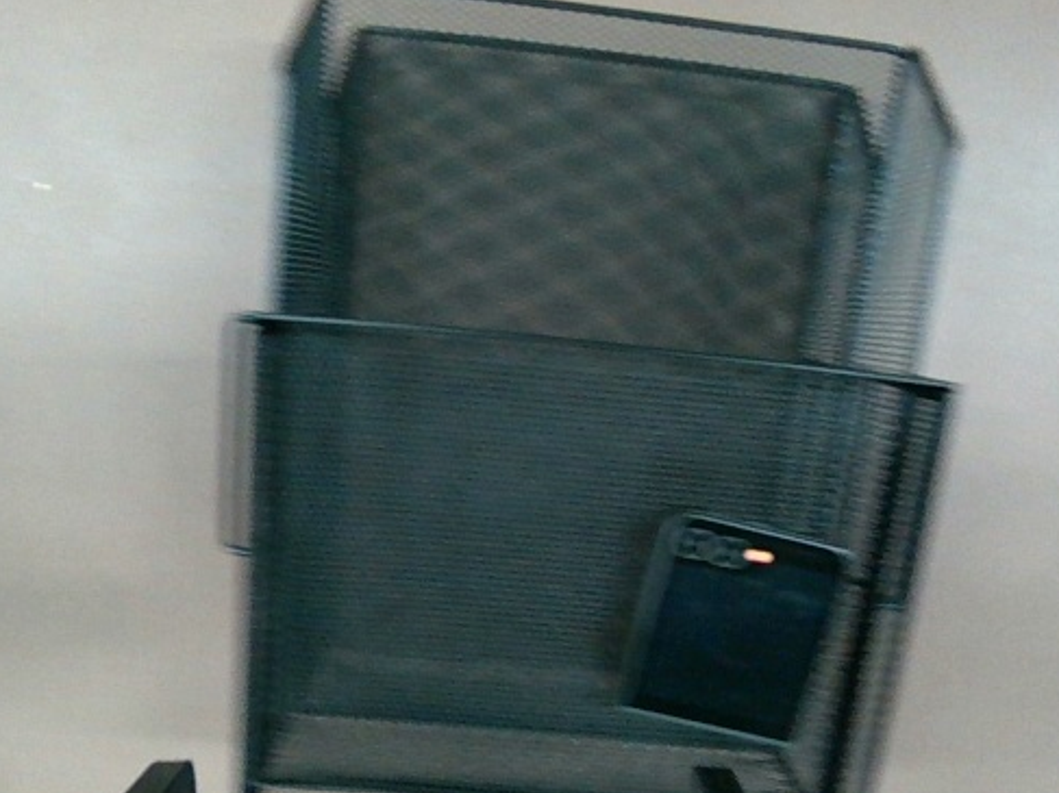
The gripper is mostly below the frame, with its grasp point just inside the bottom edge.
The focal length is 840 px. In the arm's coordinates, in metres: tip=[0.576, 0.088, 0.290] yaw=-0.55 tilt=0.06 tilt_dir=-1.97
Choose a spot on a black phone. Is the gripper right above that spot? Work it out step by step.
Black phone: at (733, 607)
Where the gripper would land: (474, 497)
Offset right in the picture ≈ 0.101 m
Offset up in the picture ≈ -0.018 m
Picture right, in the arm's axes = (cos(yaw), sin(yaw)) = (cos(-0.55), sin(-0.55)) = (0.853, -0.523)
Picture up, in the arm's axes = (-sin(yaw), cos(yaw)) = (0.523, 0.853)
Move = offset right * picture right + offset up * picture up = 0.101 * (0.853, -0.523) + (-0.018) * (0.523, 0.853) = (0.077, -0.068) m
New position = tip + move = (0.576, 0.088) + (0.077, -0.068) = (0.653, 0.020) m
Length of the move = sqrt(0.077^2 + (-0.068)^2) = 0.103 m
Lined up (within 0.02 m)? 0.103 >= 0.02, so no
